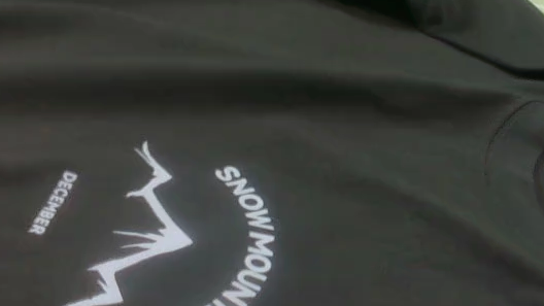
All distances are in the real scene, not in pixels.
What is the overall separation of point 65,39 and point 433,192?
162 mm

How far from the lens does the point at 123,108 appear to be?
14.89 inches

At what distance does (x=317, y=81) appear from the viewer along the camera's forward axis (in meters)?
0.411

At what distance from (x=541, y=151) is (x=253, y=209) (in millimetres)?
151

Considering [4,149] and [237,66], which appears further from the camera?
[237,66]

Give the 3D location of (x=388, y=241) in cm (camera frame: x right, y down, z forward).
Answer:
(4.4, 3.4, 35.2)

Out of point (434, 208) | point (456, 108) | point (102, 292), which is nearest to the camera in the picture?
point (102, 292)

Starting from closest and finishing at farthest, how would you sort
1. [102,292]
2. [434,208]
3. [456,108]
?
[102,292] → [434,208] → [456,108]

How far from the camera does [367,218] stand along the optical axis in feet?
1.179

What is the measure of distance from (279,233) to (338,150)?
5.9 centimetres

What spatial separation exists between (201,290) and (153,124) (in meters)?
0.087

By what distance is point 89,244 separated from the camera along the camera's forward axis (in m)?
0.318

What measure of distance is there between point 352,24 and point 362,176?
0.122 m

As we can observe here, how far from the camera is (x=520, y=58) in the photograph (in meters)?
0.472

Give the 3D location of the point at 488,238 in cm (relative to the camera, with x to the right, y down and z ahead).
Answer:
(8.5, 3.4, 35.9)

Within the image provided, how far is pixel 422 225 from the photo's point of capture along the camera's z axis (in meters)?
0.364

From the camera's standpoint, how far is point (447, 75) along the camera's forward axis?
45.2cm

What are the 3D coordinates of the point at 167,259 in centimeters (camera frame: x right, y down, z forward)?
(-3.4, 3.6, 32.1)

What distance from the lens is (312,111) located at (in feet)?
1.336

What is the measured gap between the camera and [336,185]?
371 millimetres

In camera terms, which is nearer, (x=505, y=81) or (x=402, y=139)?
(x=402, y=139)

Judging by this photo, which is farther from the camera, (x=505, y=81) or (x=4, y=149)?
(x=505, y=81)
